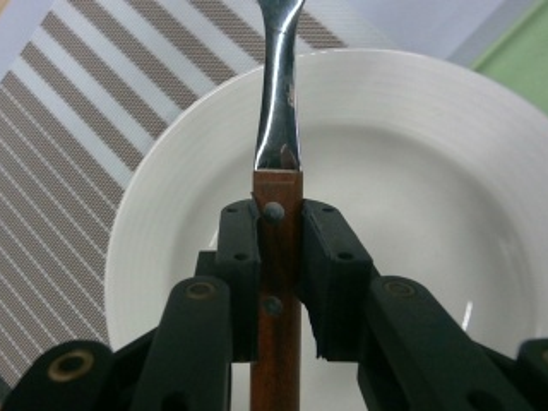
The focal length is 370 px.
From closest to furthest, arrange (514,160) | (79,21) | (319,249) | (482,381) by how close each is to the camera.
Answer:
(482,381)
(319,249)
(514,160)
(79,21)

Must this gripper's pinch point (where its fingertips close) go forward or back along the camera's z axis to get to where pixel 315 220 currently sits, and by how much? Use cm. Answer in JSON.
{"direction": "back", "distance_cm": 2.3}

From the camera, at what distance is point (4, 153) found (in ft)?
0.727

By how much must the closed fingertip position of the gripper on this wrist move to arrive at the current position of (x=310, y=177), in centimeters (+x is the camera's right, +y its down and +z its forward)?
(1.7, -2.2, 7.3)

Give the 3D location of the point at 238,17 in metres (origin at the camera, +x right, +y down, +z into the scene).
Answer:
(-0.019, -0.100, 0.196)

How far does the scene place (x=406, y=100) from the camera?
0.527 ft

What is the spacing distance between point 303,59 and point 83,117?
136 mm

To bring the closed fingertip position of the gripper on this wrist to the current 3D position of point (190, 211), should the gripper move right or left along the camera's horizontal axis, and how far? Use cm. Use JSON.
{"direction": "left", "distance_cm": 4.3}

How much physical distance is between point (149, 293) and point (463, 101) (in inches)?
6.59

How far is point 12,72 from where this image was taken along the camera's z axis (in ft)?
0.726

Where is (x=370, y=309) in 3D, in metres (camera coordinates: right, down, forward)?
(0.018, 0.019, 0.069)

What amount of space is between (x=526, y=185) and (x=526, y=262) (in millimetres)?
31

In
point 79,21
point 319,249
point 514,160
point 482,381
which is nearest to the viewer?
point 482,381

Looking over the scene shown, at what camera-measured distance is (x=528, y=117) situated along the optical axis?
0.491ft

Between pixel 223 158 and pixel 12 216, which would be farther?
pixel 12 216

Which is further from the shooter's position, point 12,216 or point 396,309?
point 12,216

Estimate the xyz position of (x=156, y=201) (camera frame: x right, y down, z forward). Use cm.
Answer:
(-5.7, -0.2, 17.6)

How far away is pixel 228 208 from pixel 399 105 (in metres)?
0.102

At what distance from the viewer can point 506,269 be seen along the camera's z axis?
6.35 inches

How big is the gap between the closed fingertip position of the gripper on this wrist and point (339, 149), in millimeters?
79

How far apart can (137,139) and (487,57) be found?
0.595 feet

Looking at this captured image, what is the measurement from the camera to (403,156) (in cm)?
17.0

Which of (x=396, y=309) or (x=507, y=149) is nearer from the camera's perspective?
(x=396, y=309)

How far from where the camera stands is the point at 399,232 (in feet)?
0.592

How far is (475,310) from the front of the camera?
6.73 inches

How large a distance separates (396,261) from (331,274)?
0.387 ft

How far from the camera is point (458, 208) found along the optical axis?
0.550 feet
